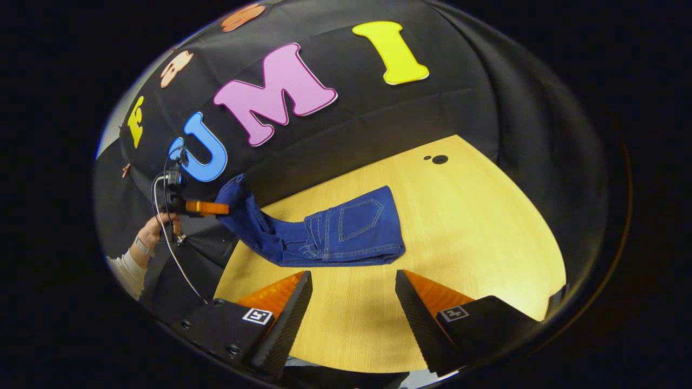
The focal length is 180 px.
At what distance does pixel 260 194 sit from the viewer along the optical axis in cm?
72.0

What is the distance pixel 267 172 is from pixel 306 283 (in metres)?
0.620

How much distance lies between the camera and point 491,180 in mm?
340

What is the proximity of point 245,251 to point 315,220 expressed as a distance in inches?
17.98

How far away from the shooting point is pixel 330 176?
2.255ft

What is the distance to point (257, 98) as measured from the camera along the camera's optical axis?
404 millimetres

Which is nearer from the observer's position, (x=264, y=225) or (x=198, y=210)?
(x=198, y=210)

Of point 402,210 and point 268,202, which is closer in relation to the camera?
point 402,210

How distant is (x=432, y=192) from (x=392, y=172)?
180 millimetres

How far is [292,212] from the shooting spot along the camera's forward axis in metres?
0.696

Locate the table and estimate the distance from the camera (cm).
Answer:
(486, 227), 28.0 cm

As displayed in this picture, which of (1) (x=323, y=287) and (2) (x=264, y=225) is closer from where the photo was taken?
(1) (x=323, y=287)

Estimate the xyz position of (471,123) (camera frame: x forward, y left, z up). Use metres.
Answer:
(0.493, -0.493, 0.337)

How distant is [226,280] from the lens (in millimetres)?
562

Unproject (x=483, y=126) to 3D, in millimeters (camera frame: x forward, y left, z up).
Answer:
(487, -566, 339)

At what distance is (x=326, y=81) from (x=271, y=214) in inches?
26.50

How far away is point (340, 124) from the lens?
522mm

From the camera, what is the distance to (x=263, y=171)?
0.630 meters
